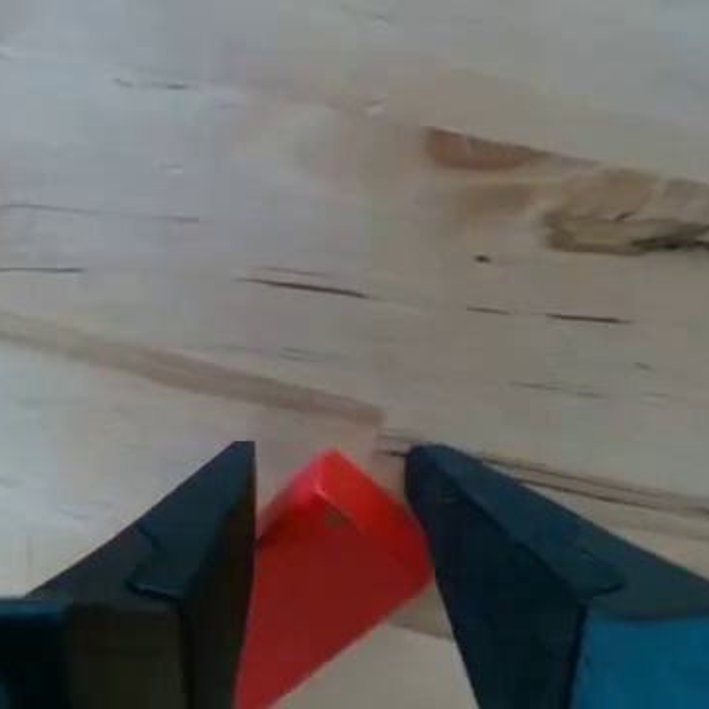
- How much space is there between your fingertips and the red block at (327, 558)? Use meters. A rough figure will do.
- 0.02 meters
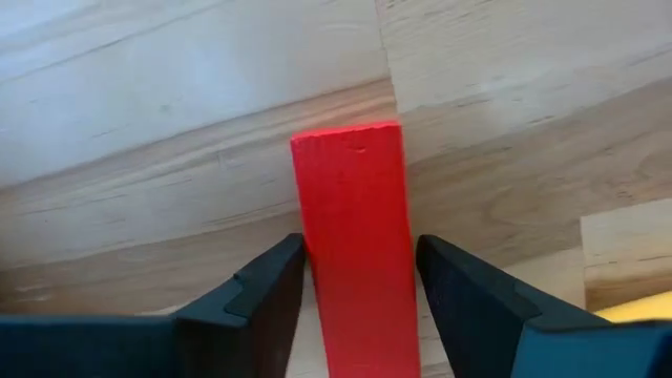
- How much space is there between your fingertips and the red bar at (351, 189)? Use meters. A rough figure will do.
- 0.03 meters
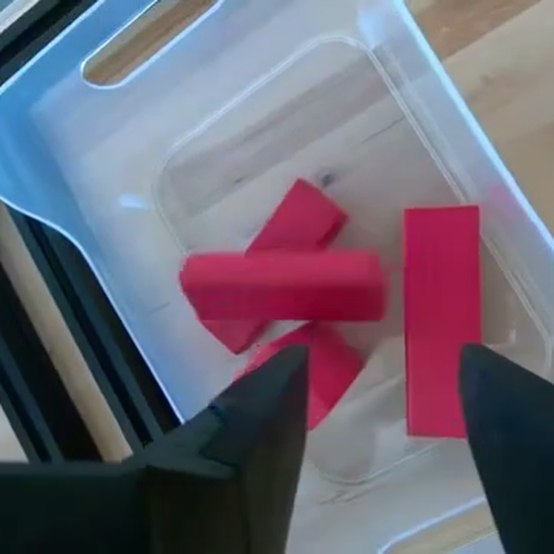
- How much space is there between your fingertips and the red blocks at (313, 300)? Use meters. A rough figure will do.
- 0.07 meters
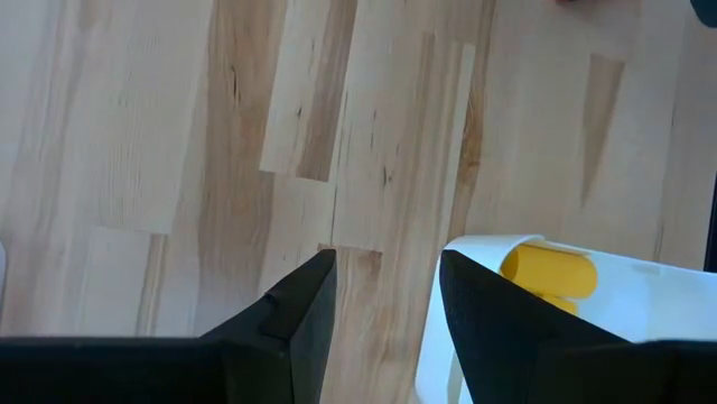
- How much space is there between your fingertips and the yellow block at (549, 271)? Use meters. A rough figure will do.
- 0.17 meters
